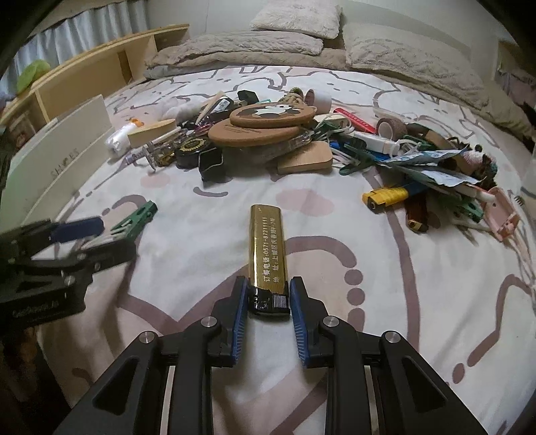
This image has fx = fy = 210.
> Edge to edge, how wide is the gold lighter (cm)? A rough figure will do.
2 centimetres
